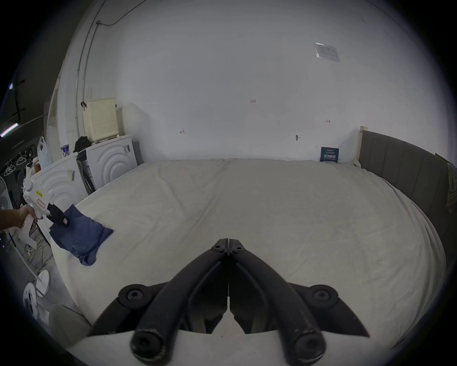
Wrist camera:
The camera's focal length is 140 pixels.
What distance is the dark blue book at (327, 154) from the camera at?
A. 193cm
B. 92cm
B

